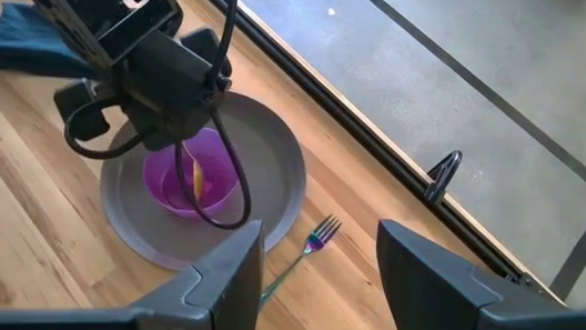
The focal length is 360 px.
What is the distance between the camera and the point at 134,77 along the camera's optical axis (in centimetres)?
29.5

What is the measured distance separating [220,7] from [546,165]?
1.785 meters

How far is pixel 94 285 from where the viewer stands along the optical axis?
40.9 cm

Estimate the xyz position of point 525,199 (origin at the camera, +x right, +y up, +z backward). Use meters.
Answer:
(1.065, -0.159, -1.648)

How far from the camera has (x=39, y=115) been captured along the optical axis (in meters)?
0.503

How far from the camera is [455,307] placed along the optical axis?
65 millimetres

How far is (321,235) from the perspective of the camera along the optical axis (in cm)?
48.3

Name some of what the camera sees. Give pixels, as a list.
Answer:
- bowl (195, 180)

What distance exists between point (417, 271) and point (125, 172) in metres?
0.467

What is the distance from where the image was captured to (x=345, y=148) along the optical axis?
0.553 metres

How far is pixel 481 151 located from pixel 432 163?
0.280m

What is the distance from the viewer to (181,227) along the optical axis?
45.5 centimetres

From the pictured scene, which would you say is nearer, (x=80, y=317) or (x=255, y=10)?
(x=80, y=317)

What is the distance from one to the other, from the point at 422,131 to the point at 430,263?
175.9 cm

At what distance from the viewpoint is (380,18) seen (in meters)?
2.048

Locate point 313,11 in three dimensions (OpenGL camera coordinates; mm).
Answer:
(112, 836, -1992)

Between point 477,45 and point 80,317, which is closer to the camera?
point 80,317

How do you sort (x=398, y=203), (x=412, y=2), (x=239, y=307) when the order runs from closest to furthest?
(x=239, y=307)
(x=398, y=203)
(x=412, y=2)
